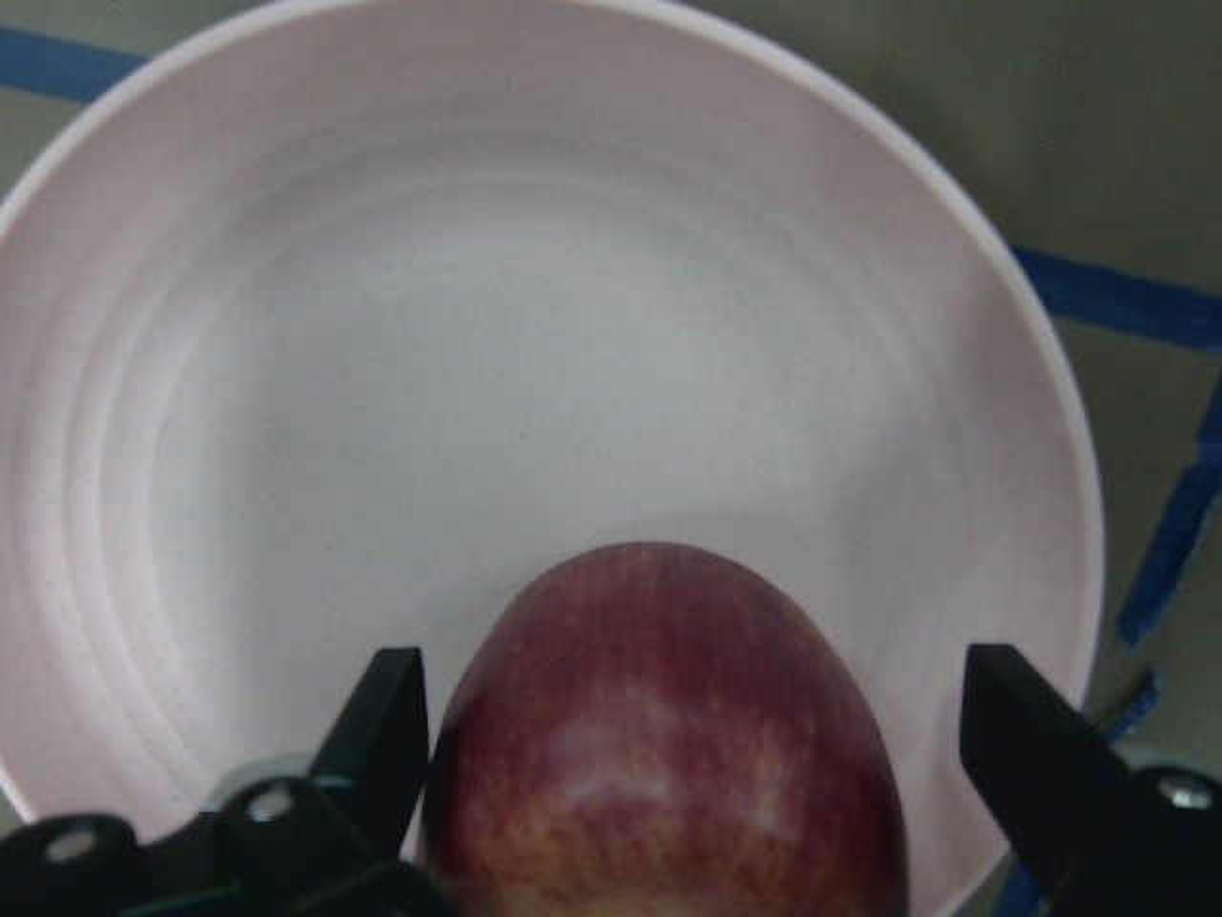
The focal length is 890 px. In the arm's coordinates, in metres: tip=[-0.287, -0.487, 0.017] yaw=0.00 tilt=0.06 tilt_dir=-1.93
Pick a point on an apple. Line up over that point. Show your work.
Apple: at (659, 746)
Going straight down, the gripper lands at: (691, 672)
Offset right in the image ≈ -0.005 m
Offset up in the image ≈ 0.011 m (measured in the arm's xy plane; from this camera angle, the point appears below the landing spot)
Image right, in the arm's axes = (cos(yaw), sin(yaw)) = (cos(0.00), sin(0.00)) = (1.000, 0.000)
Image up, in the arm's axes = (-sin(yaw), cos(yaw)) = (0.000, 1.000)
Move = offset right × image right + offset up × image up = -0.005 × (1.000, 0.000) + 0.011 × (0.000, 1.000) = (-0.005, 0.011) m
Goal = tip + move = (-0.287, -0.487) + (-0.005, 0.011) = (-0.292, -0.476) m
Distance to move = √((-0.005)² + 0.011²) = 0.012 m
Lined up before moving (within 0.02 m)? 0.012 < 0.02, so yes
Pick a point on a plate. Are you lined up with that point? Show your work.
Plate: at (405, 304)
Going straight down, the gripper lands at: (691, 672)
Offset right in the image ≈ -0.050 m
Offset up in the image ≈ 0.064 m
Image right, in the arm's axes = (cos(yaw), sin(yaw)) = (cos(0.00), sin(0.00)) = (1.000, 0.000)
Image up, in the arm's axes = (-sin(yaw), cos(yaw)) = (0.000, 1.000)
Move = offset right × image right + offset up × image up = -0.050 × (1.000, 0.000) + 0.064 × (0.000, 1.000) = (-0.050, 0.064) m
Goal = tip + move = (-0.287, -0.487) + (-0.050, 0.064) = (-0.337, -0.423) m
Distance to move = √((-0.050)² + 0.064²) = 0.081 m
Lined up (within 0.02 m)? 0.081 ≥ 0.02, so no
